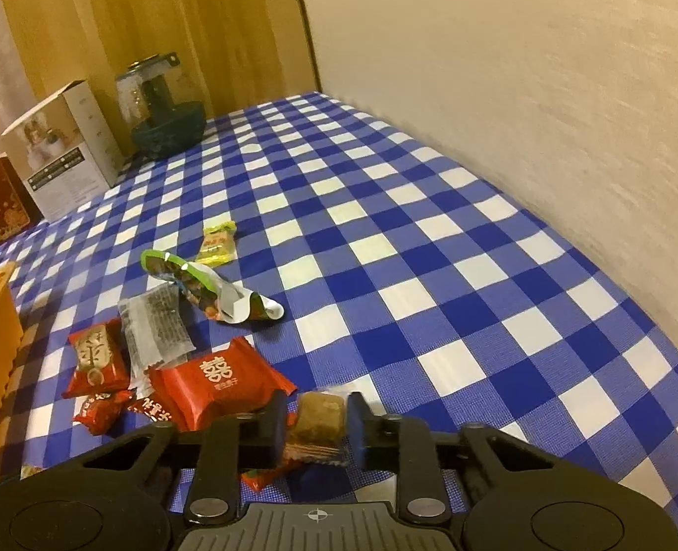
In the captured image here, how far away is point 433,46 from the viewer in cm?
30.6

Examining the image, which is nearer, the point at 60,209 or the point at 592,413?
the point at 592,413

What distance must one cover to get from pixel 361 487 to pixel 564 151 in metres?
0.25

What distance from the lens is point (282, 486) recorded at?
0.483ft

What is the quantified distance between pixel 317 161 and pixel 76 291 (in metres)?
0.29

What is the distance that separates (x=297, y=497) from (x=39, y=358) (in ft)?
0.86

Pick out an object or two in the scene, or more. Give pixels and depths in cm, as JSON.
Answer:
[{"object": "yellow candy", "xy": [218, 241], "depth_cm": 29.1}, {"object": "wall", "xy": [541, 117], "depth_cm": 22.6}, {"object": "red pillow pack", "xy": [214, 382], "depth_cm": 16.5}]

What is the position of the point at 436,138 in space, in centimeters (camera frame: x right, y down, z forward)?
(10.7, -15.0, 37.6)

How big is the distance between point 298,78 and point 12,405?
67.3cm

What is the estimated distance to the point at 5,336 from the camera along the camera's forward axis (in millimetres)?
233

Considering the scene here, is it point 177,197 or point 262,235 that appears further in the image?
point 177,197

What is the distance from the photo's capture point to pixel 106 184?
0.48 metres

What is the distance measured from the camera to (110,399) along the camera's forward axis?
18.4 centimetres

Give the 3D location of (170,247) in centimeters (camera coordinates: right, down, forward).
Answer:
(-15.6, -2.9, 32.0)

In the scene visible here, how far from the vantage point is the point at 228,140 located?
51.7cm

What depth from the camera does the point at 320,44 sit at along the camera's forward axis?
0.57 m

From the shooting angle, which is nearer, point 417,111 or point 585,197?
point 585,197

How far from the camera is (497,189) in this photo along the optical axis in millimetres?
301
